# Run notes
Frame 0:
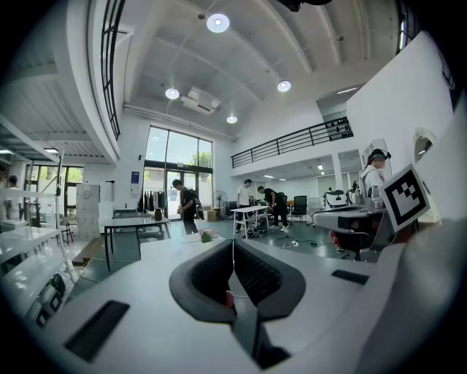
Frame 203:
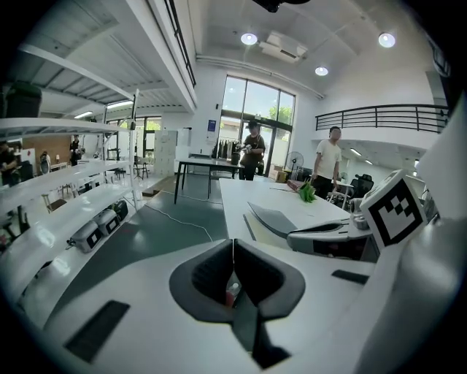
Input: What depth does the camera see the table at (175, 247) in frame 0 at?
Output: It's 0.78 m away.
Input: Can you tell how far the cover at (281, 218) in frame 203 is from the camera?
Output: Roughly 0.36 m.
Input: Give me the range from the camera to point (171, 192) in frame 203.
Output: Somewhere near 2.43 m.
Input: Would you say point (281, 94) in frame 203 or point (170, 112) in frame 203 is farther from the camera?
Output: Point (281, 94) in frame 203, I'd say.
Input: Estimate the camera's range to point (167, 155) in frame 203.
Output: 3.98 m from the camera.
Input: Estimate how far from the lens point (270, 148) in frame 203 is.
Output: I'd estimate 5.24 m.
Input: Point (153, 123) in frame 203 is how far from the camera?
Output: It's about 3.94 m away.
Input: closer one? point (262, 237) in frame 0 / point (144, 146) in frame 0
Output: Point (262, 237) in frame 0, I think.
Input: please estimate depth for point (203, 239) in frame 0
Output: It's about 0.87 m away.
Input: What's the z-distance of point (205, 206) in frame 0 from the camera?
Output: About 5.96 m.
